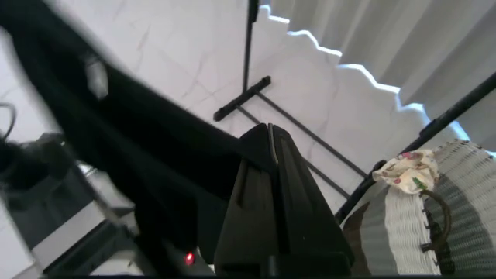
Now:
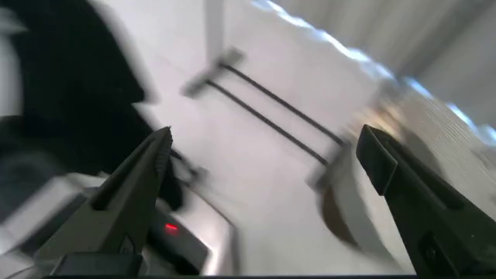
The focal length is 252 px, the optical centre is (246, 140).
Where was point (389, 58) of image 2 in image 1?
[423, 91]
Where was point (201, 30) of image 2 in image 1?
[231, 55]
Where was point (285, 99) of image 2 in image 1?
[311, 128]
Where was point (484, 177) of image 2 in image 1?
out of view
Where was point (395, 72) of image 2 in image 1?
[429, 105]
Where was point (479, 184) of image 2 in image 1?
out of view
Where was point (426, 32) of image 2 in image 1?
[465, 67]
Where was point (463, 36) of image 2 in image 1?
out of view
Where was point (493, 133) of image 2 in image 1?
out of view
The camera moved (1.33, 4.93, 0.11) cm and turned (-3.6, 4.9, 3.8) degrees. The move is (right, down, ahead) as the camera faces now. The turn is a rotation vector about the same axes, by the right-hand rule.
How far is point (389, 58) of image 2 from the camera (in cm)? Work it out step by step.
Same point in image 1: (423, 91)
Lens distortion: small
With the camera's turn undone = (423, 91) rotated by (3.6, -4.9, -3.8) degrees = (391, 67)
Parallax in y = 67 - 58 = 9 px, too small to triangulate
Depth ≈ 136.0 cm
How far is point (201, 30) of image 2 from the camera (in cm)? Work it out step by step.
Same point in image 1: (231, 55)
Lens distortion: small
With the camera's turn undone = (231, 55) rotated by (3.6, -4.9, -3.8) degrees = (202, 38)
Parallax in y = 38 - 30 = 8 px, too small to triangulate
Depth ≈ 145.3 cm
